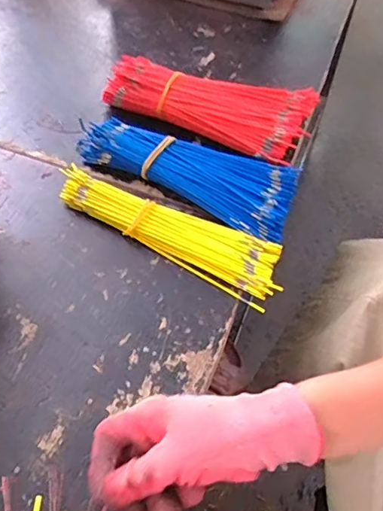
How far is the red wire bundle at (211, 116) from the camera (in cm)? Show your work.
Edge pixels: (102, 92), (306, 129)
True size: about 25.6 cm
Size in the image = sqrt((306 - 102)^2 + (129 - 92)^2) = 207 px
Focal length: about 500 px
Distance from the camera = focal length * true size / size in the image = 500 * 25.6 / 207 = 61.8 cm
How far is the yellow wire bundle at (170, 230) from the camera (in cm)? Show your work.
Edge pixels: (65, 170), (282, 289)
True size: about 25.4 cm
Size in the image = sqrt((282 - 65)^2 + (289 - 170)^2) = 247 px
Distance from the camera = focal length * true size / size in the image = 500 * 25.4 / 247 = 51.4 cm
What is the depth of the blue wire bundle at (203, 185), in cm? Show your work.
Edge pixels: (77, 148), (290, 206)
True size: about 24.9 cm
Size in the image = sqrt((290 - 77)^2 + (206 - 148)^2) = 221 px
Distance from the camera = focal length * true size / size in the image = 500 * 24.9 / 221 = 56.3 cm
